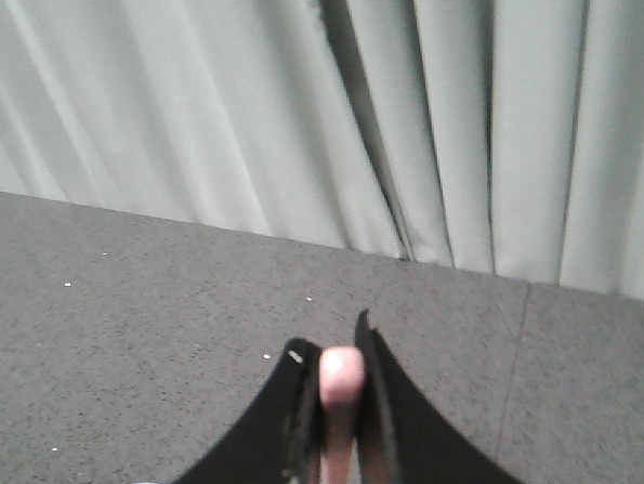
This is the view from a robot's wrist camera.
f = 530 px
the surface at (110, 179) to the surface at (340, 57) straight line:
46.2 centimeters.
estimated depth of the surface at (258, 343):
60.6 centimeters.
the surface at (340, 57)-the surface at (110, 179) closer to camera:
The surface at (340, 57).
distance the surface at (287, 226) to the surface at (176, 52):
26.2 centimeters.
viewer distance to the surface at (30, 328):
68.2 centimeters.
